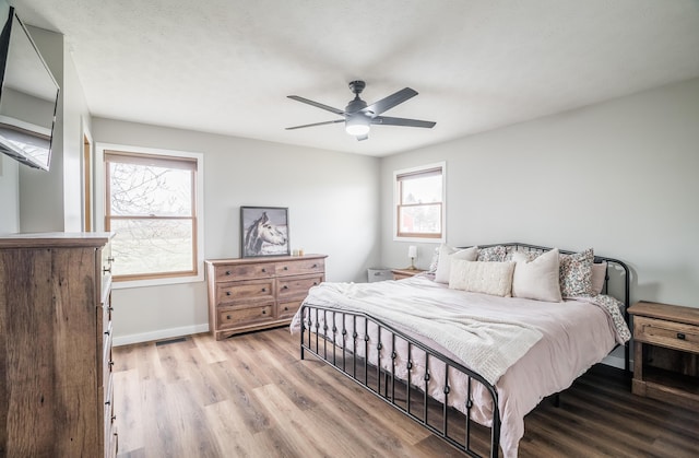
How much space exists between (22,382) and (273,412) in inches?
65.4

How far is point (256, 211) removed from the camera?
4.60 metres

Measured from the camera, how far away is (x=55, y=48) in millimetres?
2098

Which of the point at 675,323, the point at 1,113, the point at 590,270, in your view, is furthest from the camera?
the point at 590,270

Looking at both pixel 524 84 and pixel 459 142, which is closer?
pixel 524 84

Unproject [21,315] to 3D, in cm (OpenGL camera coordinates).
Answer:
(-108, -28, -111)

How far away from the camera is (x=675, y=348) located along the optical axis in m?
2.49

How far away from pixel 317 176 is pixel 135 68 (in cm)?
291

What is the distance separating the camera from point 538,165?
379 centimetres

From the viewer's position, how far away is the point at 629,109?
312cm

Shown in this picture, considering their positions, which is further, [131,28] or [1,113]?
[131,28]

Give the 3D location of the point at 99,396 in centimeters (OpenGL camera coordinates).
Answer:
(-90, -60, -121)

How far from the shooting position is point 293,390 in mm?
2758

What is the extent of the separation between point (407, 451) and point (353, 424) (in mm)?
427

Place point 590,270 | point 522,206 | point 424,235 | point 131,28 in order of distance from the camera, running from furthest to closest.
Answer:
point 424,235 → point 522,206 → point 590,270 → point 131,28

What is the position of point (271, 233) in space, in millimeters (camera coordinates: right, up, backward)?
(-1095, -61, -4711)

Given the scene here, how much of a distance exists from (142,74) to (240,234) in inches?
89.1

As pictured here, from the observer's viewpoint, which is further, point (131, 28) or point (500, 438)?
point (131, 28)

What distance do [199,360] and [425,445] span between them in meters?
2.39

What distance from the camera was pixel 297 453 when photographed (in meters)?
2.02

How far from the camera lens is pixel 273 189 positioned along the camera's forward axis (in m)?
4.80

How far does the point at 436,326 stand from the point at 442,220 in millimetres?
2896

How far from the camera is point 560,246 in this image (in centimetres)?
358
